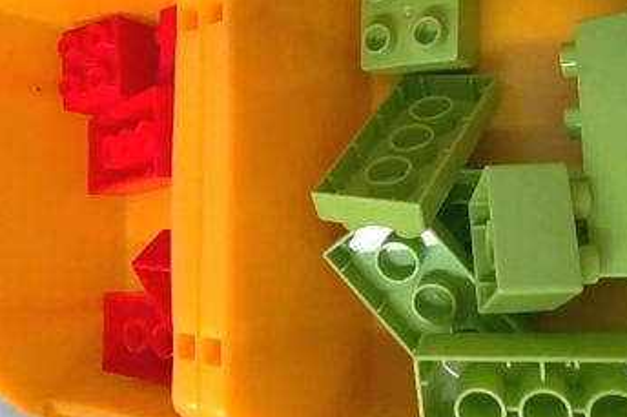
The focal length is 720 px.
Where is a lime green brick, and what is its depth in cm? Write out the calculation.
Location: (420, 8)
Opposite edges: (363, 13), (476, 13)
Span in the image = 476 - 363 = 113 px
Physical span ≈ 3.4 cm
Depth = focal length × physical span / span in the image = 720 × 3.4 / 113 = 21.7 cm
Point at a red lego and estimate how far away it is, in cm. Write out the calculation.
Location: (137, 335)
Opposite edges: (136, 378), (139, 294)
Span in the image = √((139 - 136)² + (378 - 294)²) = 84 px
Physical span ≈ 3.3 cm
Depth = focal length × physical span / span in the image = 720 × 3.3 / 84 = 28.3 cm
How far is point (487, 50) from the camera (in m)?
0.219
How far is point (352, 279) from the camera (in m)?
0.209
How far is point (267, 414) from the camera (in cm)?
19.1
